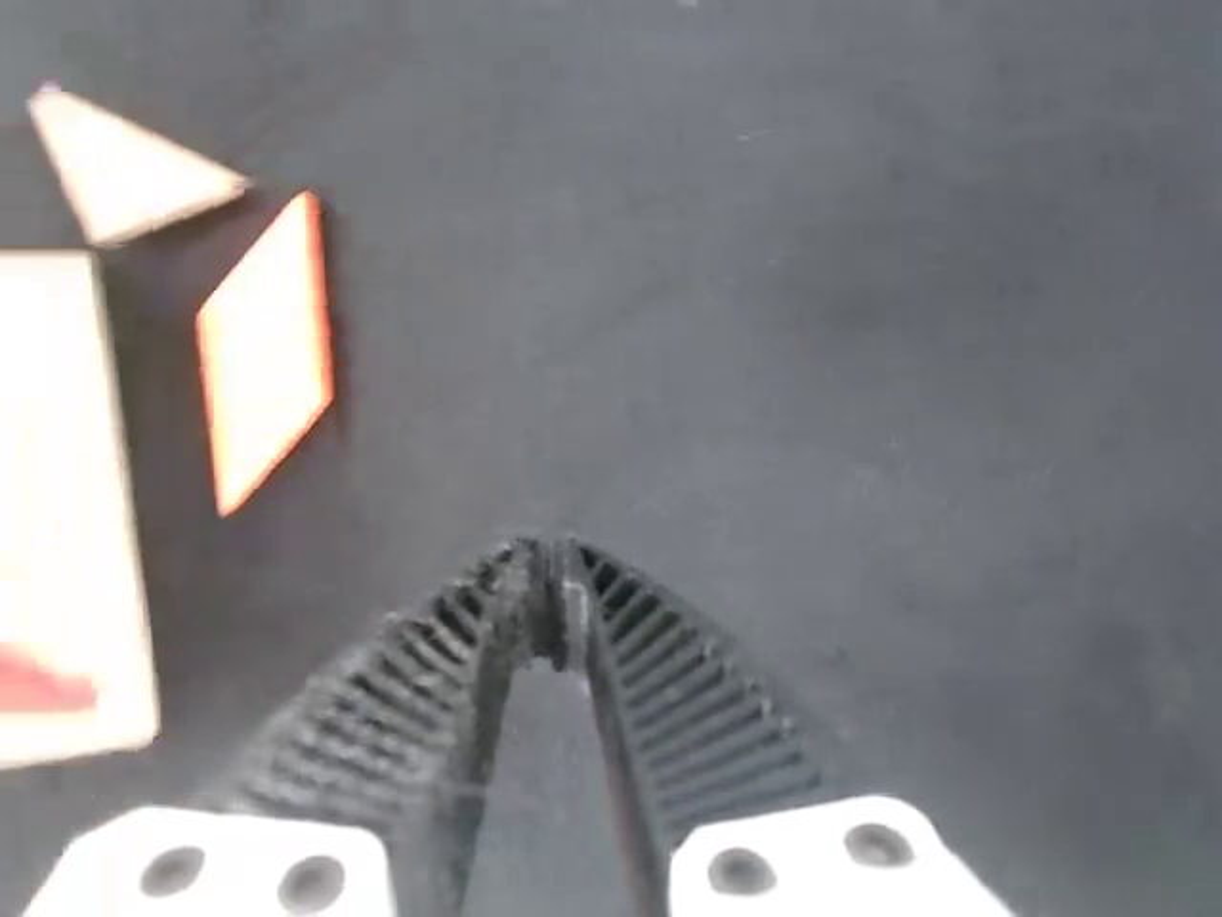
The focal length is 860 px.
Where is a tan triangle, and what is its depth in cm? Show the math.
Location: (125, 161)
Endpoints: (90, 244), (145, 129)
Size in the image = sqrt((145 - 90)^2 + (244 - 129)^2) = 127 px
Physical size: about 3.0 cm
Distance from the camera = focal length * physical size / size in the image = 860 * 3.0 / 127 = 20.3 cm
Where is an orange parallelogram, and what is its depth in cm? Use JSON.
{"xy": [270, 352], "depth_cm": 20.0}
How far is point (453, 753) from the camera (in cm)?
8.9
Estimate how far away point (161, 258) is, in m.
0.21
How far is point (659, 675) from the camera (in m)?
0.10
